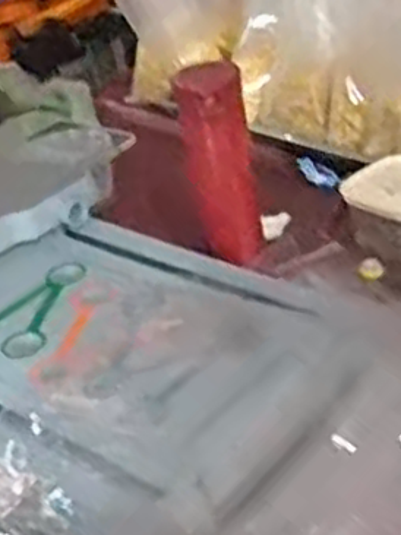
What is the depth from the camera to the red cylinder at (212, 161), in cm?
91.8
